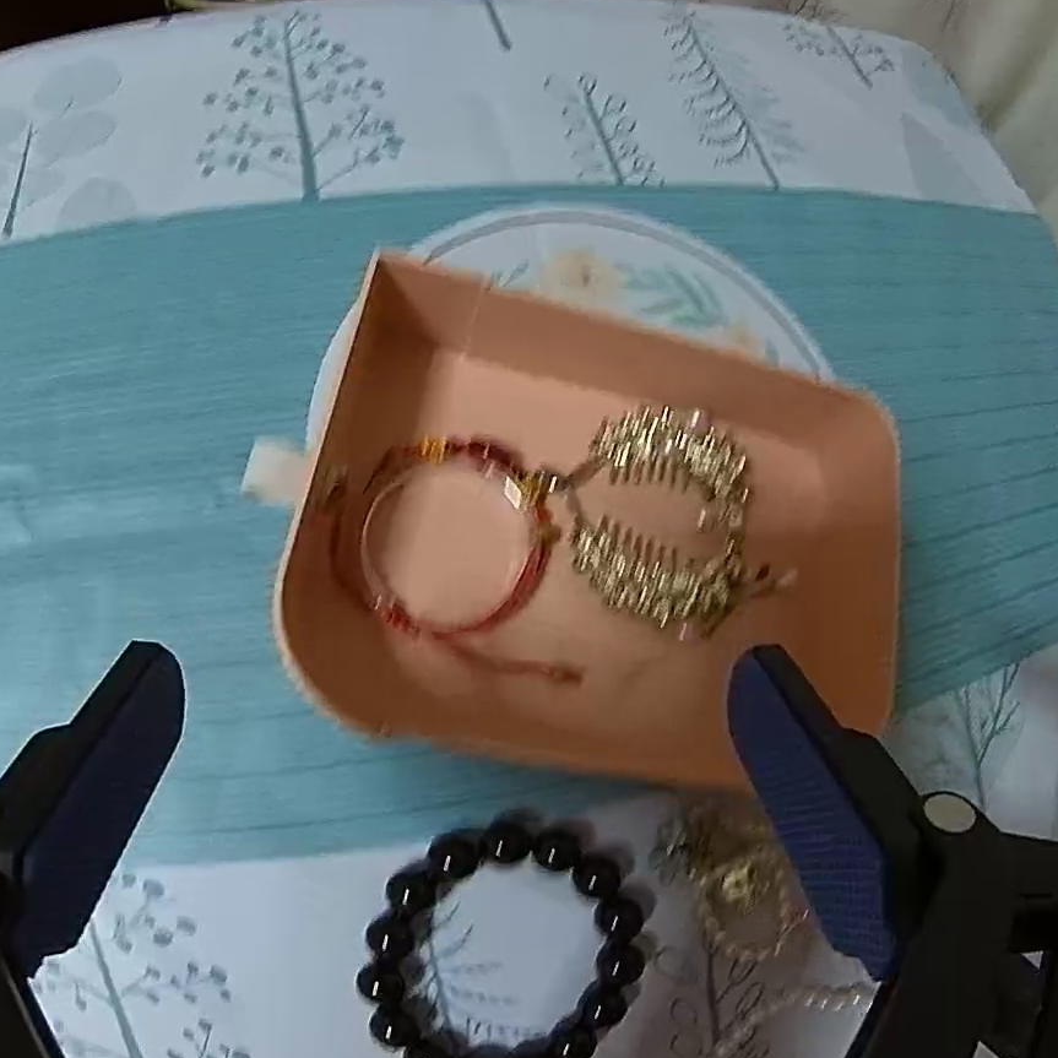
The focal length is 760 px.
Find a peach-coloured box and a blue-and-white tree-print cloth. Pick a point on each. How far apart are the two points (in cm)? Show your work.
Peach-coloured box: pixel (448, 353), depth: about 25.8 cm
Blue-and-white tree-print cloth: pixel (11, 435), depth: about 23.5 cm
Gap across the image: about 15.6 cm
Depth gap = 25.8 - 23.5 = 2.3 cm
Distance = sqrt(gap across the image^2 + depth gap^2) = sqrt(15.6^2 + 2.3^2) = 15.8 cm
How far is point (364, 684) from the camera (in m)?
0.204
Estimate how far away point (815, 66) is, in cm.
35.7
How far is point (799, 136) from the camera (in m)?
0.330
